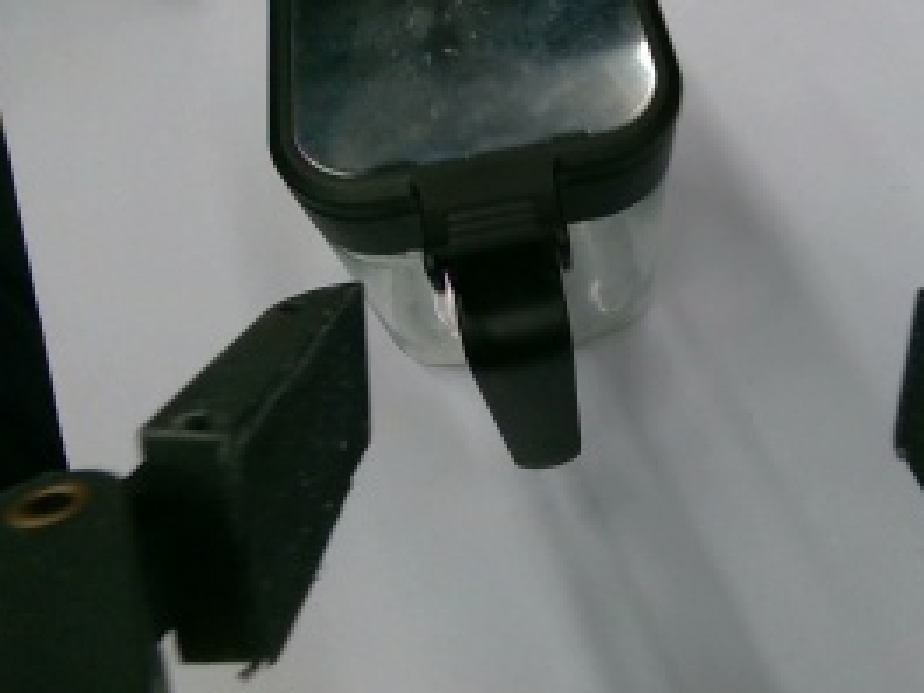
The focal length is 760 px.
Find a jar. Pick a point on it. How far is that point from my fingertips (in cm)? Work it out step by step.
Where the fingertips would meet: pixel (619, 317), depth ≈ 11.2 cm
Jar: pixel (474, 47), depth ≈ 14.1 cm
Forward = object depth − fingertip depth = 14.1 − 11.2 = 2.9 cm
Right of the fingertips ≈ -2.4 cm
Down from the fingertips ≈ -4.8 cm
Straight-line distance = √(forward² + right² + down²) = √(2.9² + (-2.4)² + (-4.8)²) = 6.1 cm
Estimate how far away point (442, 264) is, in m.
0.127
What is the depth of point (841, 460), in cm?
19.0
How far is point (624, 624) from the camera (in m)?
0.176
